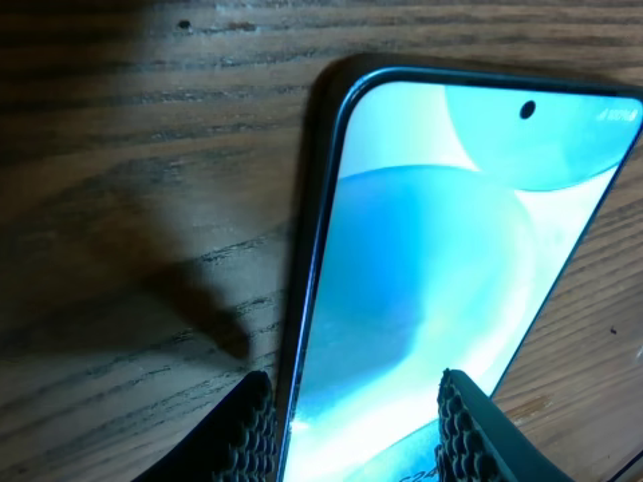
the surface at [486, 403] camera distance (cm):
7.9
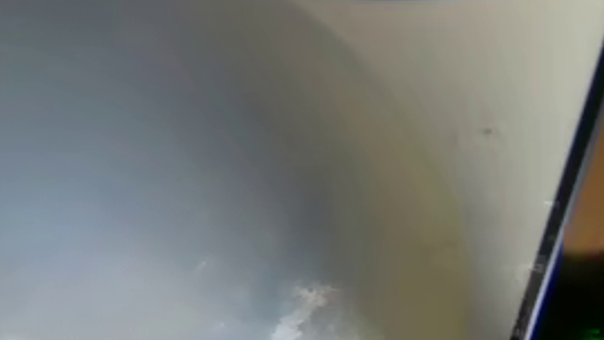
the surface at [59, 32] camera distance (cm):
6.3
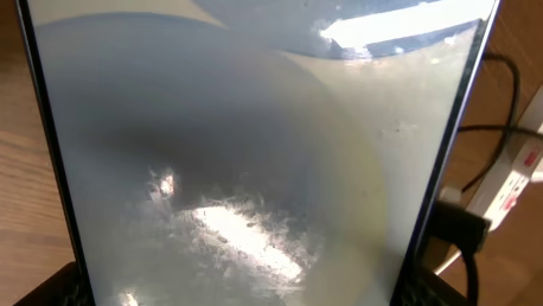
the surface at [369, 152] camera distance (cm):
7.3
